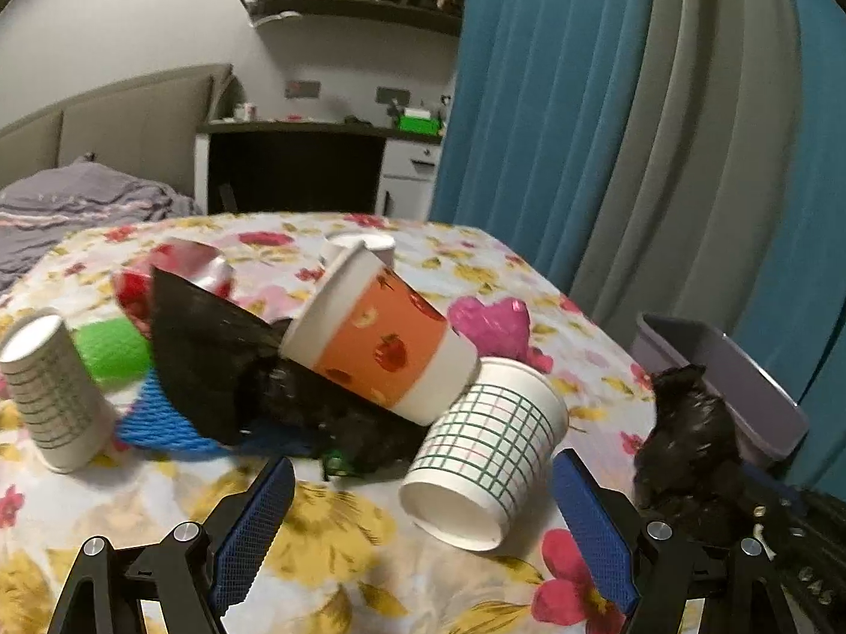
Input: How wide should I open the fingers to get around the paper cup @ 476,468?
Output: Roughly 2.1 inches.
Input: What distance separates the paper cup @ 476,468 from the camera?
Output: Roughly 5.5 inches.
